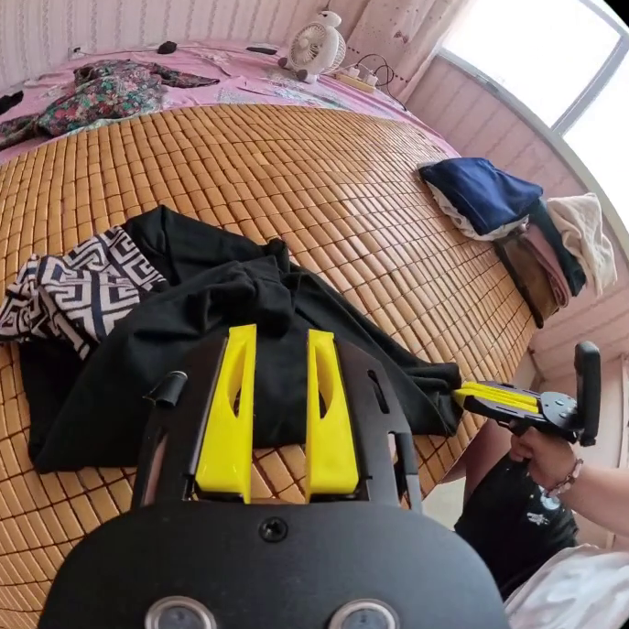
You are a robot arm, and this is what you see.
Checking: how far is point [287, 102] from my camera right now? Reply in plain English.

About 569 mm from the camera.

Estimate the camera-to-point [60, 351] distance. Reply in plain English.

Roughly 152 mm from the viewpoint.

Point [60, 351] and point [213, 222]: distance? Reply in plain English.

About 235 mm apart.

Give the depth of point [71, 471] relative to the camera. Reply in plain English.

Depth: 134 mm.

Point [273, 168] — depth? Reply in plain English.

Around 398 mm.

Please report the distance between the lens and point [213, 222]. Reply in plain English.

Depth: 308 mm.

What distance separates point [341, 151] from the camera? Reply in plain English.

509 mm.

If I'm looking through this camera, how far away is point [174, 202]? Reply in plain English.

It's 300 mm away.

